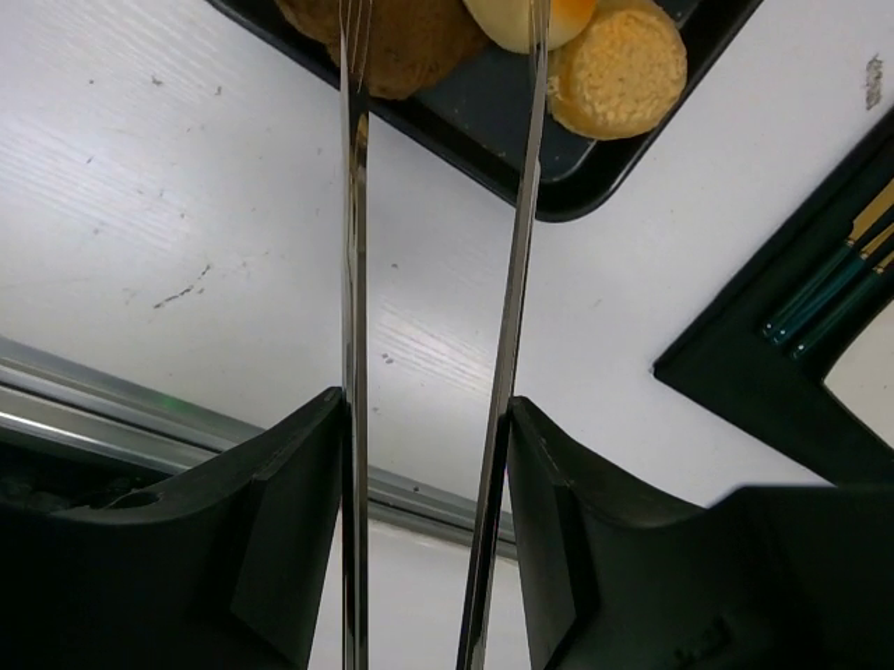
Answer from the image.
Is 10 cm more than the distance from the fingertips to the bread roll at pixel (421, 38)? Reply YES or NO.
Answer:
NO.
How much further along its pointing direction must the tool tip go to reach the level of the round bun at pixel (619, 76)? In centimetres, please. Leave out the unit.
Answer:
17.2
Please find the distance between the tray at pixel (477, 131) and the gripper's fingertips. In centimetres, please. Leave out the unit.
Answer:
18.8
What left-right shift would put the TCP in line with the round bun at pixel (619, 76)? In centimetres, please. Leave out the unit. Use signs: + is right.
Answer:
+8.4
